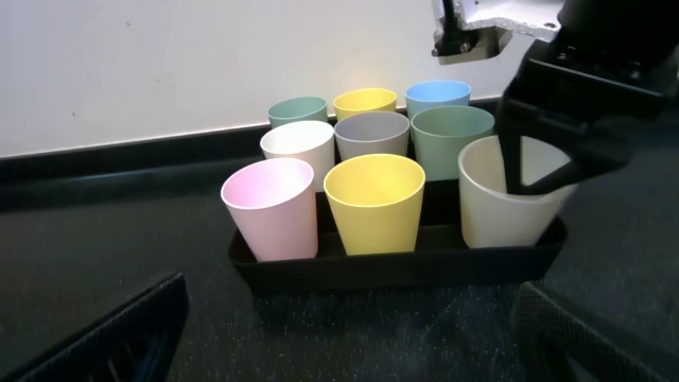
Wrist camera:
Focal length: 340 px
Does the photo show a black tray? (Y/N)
Y
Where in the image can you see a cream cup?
(x=507, y=204)
